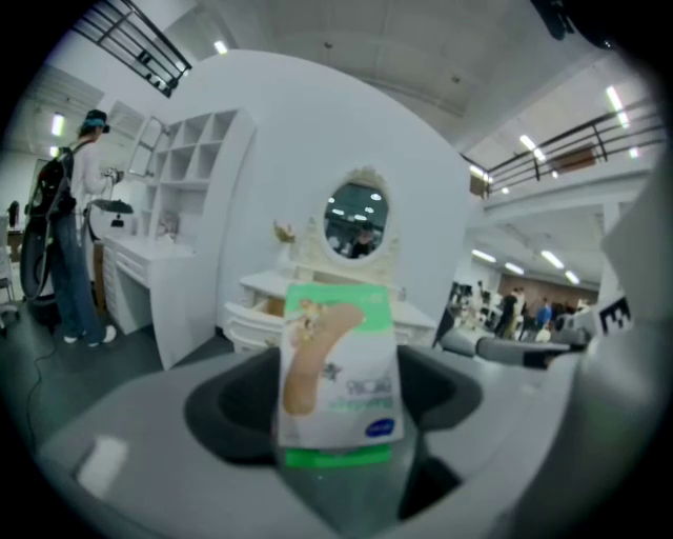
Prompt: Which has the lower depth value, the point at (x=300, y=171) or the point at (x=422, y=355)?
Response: point at (x=422, y=355)

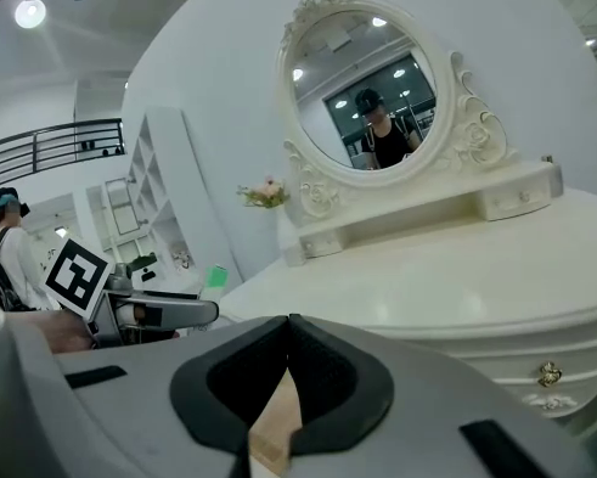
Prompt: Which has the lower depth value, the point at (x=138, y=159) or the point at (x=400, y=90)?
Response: point at (x=400, y=90)

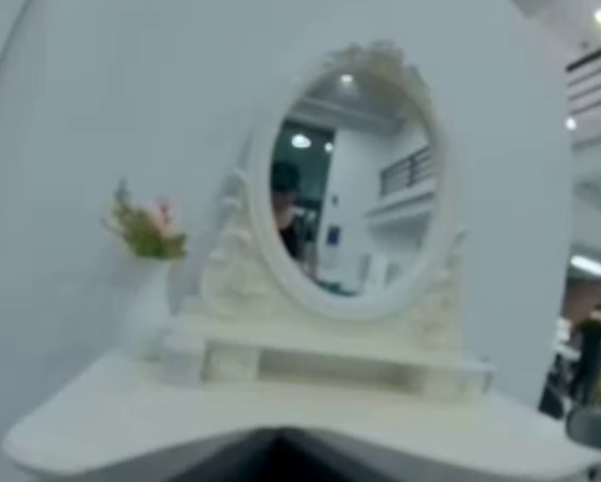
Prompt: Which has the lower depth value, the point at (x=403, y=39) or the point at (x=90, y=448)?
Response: point at (x=90, y=448)

